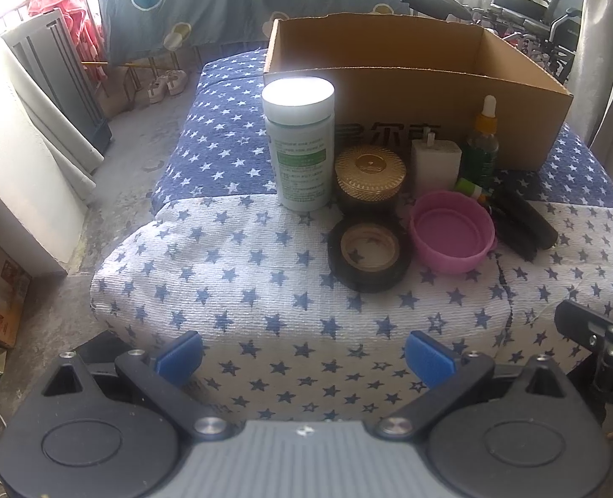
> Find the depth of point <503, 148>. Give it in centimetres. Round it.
28 cm
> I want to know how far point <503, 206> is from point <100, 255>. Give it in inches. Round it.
44 in
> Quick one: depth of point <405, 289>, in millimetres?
232 mm
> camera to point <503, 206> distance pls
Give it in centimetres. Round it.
25 cm
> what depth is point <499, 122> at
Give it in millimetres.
251 mm
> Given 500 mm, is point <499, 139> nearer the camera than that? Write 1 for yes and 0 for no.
1
